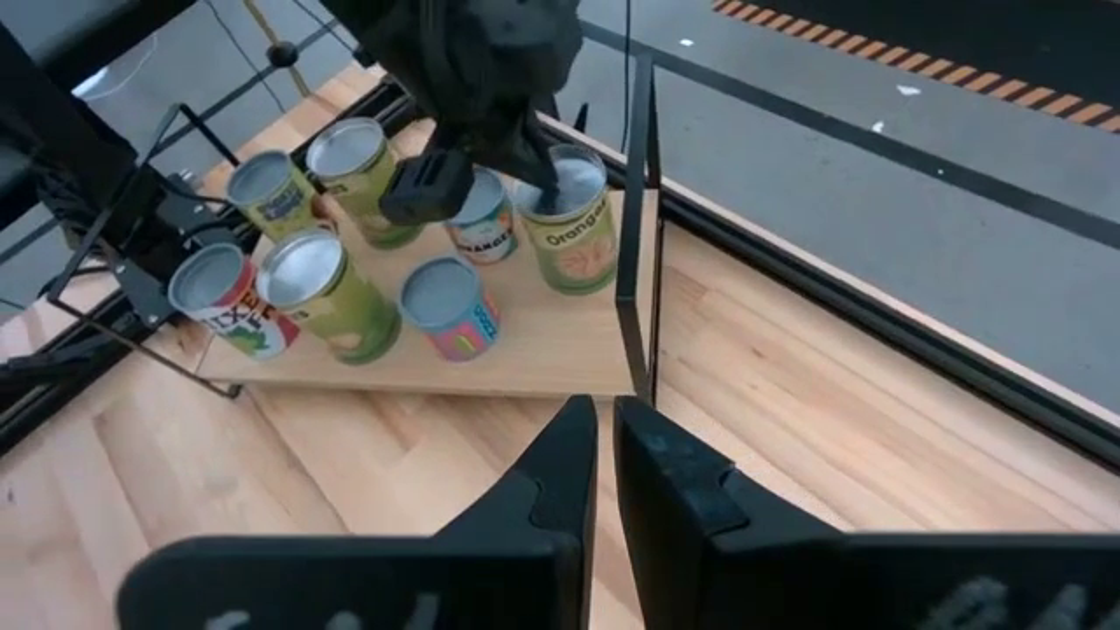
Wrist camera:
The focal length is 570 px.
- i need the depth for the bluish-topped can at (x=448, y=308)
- 424 mm
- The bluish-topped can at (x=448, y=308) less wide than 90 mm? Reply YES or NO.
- YES
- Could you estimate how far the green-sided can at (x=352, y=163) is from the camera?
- 461 mm
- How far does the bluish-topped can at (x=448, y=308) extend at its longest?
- 82 mm
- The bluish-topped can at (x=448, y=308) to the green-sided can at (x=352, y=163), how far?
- 151 mm
